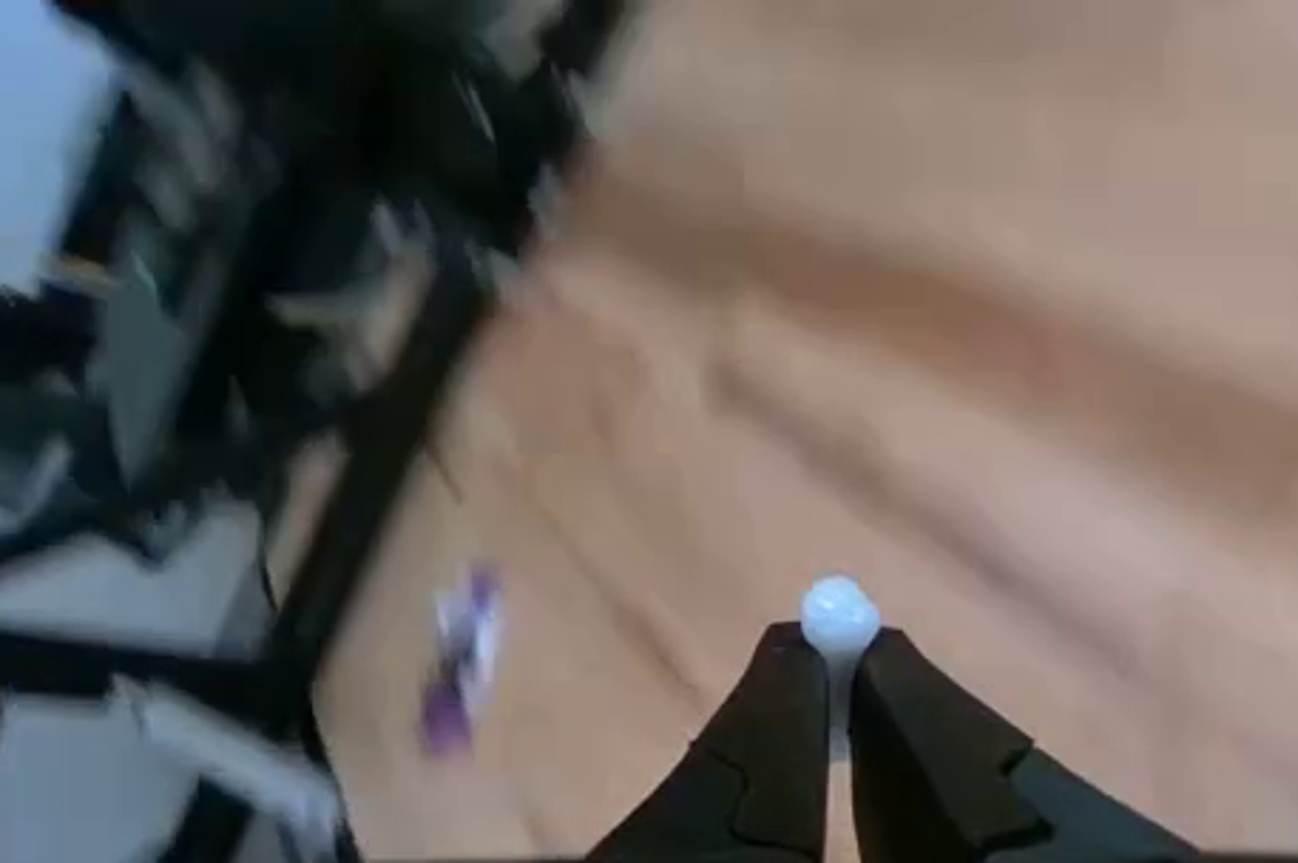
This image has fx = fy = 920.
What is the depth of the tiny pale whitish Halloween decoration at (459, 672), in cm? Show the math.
Actual span: about 9.7 cm
Edge pixels: (445, 753), (478, 566)
Span in the image = sqrt((478 - 445)^2 + (753 - 566)^2) = 190 px
Distance from the camera = focal length * actual span / span in the image = 920 * 9.7 / 190 = 47.0 cm
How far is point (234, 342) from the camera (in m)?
0.866
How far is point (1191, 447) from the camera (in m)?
0.239
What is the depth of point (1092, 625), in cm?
24.6
